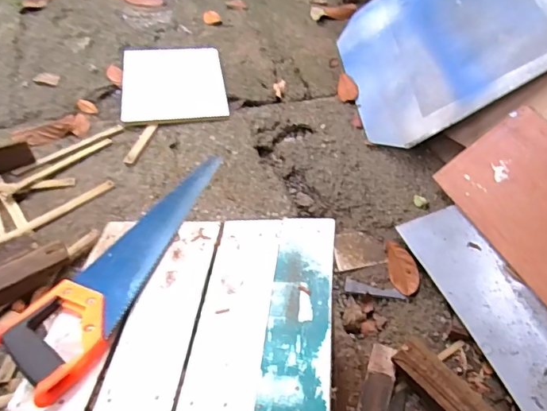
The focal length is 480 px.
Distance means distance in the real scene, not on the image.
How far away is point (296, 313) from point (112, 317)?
22.5 cm

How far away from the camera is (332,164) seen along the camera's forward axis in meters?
1.33

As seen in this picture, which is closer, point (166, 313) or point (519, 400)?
point (166, 313)

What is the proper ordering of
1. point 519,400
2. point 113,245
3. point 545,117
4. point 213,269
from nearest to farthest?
point 213,269
point 113,245
point 519,400
point 545,117

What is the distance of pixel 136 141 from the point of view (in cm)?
141.0

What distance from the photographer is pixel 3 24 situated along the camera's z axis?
194.5cm

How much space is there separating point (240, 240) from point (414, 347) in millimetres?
438

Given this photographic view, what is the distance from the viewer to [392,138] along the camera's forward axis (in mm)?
1334

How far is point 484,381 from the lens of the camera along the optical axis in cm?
89.2

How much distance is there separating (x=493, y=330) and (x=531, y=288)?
147 mm

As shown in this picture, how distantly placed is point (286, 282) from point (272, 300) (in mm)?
32

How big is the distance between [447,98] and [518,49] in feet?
0.73

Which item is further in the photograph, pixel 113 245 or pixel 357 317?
pixel 357 317

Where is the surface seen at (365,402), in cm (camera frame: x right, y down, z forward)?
(17.1, 35.6, 85.0)

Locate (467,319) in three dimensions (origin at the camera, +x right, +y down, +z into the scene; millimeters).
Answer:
(408, 241, 951)

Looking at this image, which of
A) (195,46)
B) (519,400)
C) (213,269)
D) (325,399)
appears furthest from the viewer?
(195,46)

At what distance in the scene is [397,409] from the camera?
2.840 feet

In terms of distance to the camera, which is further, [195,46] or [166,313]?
[195,46]

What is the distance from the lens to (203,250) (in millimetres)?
706

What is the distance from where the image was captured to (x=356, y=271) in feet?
3.67

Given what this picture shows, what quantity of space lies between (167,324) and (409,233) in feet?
2.21

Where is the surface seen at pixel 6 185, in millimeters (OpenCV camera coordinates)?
(-628, -46, 1308)

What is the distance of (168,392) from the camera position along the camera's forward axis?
0.56 metres
